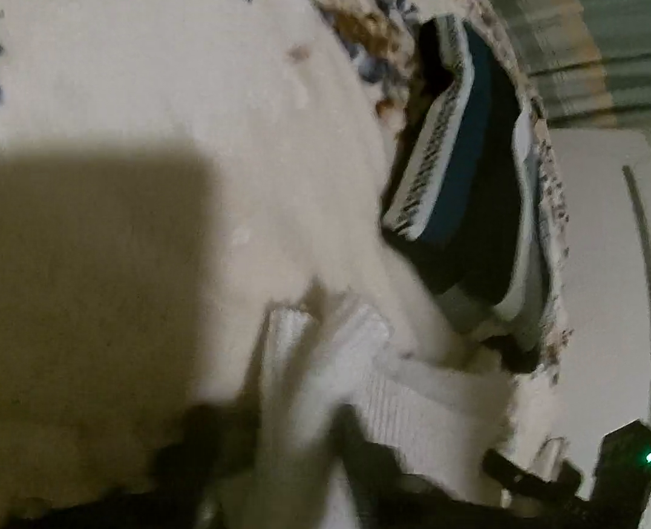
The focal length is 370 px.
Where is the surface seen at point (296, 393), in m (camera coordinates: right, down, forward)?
(-0.008, 0.039, 0.108)

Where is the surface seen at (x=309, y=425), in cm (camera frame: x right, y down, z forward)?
(-0.4, 5.0, 10.8)

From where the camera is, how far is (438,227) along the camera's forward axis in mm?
184

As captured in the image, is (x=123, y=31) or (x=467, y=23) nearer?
(x=123, y=31)

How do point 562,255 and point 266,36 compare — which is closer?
point 266,36

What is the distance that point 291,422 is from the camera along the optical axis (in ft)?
0.34

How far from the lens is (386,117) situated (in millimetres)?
185

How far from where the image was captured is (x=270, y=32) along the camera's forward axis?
0.415ft

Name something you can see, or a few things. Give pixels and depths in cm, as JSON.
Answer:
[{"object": "blanket", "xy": [60, 86], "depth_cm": 6.7}]

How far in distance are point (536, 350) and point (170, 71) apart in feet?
1.12

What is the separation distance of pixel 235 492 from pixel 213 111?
119 mm

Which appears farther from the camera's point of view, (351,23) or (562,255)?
(562,255)

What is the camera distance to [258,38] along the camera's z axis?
12.1 cm

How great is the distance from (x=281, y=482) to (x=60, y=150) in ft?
0.38

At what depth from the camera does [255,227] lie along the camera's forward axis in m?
0.12

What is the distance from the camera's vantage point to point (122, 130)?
81 mm

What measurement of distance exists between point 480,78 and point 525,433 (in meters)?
0.45

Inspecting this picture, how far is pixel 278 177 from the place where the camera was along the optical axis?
0.395 feet
